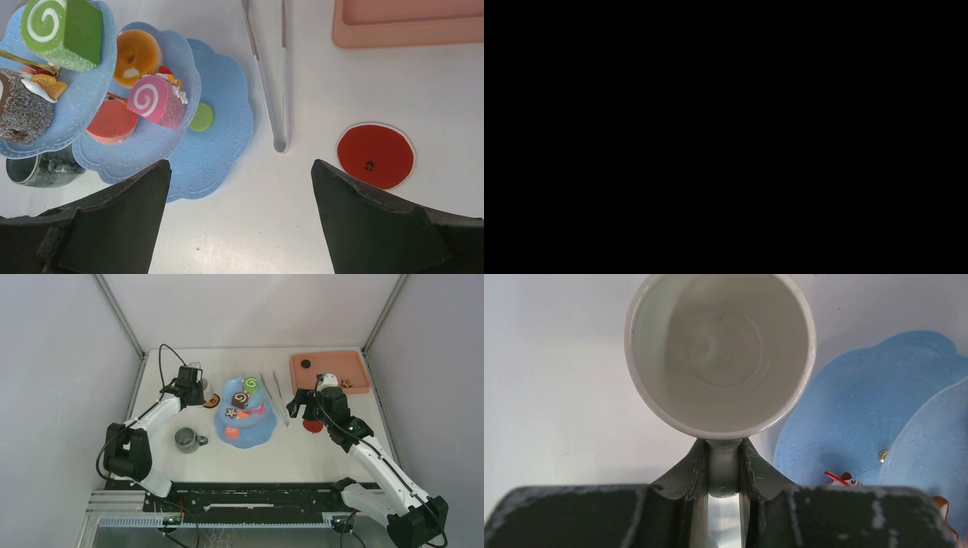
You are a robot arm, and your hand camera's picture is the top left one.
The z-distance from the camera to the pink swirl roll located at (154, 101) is 256 millimetres.
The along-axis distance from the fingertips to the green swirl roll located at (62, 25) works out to 95 millimetres.
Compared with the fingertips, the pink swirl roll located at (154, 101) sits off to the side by 91 millimetres left.
